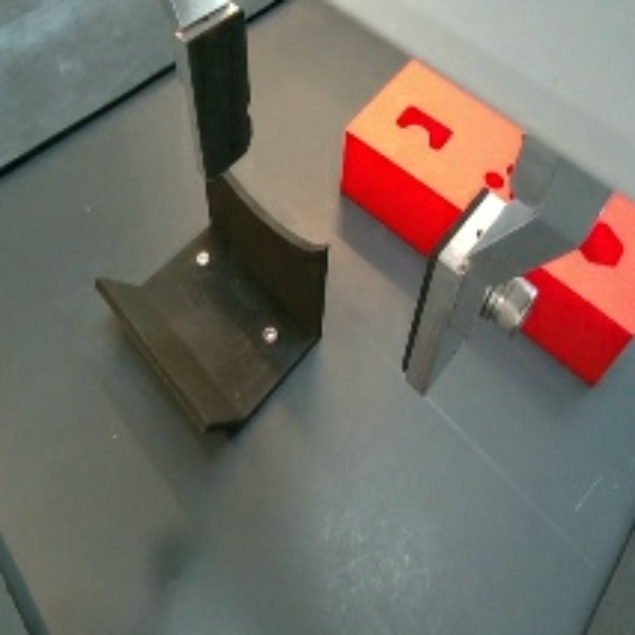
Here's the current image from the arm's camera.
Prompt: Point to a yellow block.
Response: I can't spot any yellow block.

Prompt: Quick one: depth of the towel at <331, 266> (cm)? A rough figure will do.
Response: I can't spot any towel.

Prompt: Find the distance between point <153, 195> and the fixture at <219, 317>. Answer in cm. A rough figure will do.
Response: Looks like 12 cm.

